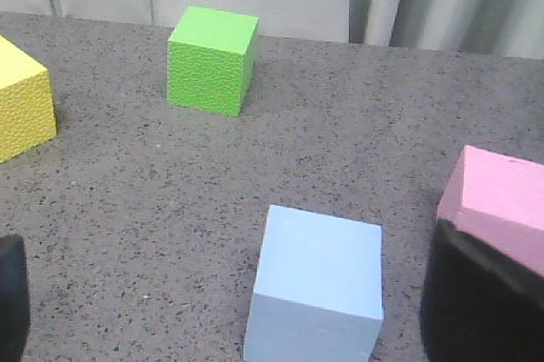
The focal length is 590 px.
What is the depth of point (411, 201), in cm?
42.3
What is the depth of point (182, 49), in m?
0.453
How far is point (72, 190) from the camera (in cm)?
40.5
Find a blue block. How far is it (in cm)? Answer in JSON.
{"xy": [316, 300], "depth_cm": 27.9}
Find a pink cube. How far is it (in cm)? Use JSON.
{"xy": [510, 202], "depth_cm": 34.0}
